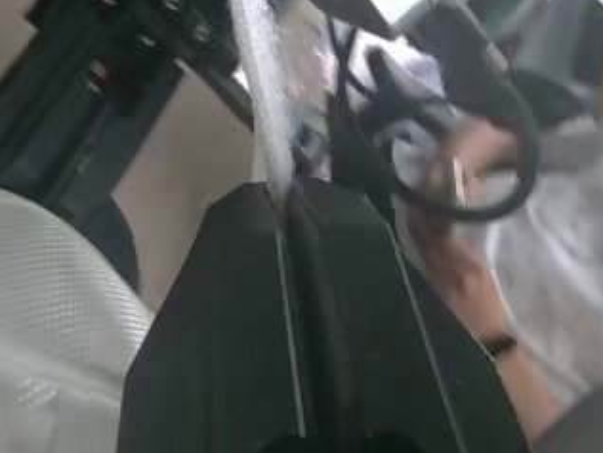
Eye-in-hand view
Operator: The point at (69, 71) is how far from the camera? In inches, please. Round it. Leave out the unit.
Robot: 6
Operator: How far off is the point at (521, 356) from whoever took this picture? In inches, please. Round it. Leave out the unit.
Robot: 34
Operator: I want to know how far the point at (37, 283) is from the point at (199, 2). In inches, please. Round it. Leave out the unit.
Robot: 3
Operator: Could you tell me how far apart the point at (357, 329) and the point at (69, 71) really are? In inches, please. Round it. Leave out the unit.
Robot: 5
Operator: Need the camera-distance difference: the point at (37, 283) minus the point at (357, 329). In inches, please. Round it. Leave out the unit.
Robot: 2
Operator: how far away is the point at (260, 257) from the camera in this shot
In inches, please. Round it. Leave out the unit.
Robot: 3
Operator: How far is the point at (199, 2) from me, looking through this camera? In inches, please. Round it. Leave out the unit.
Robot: 6
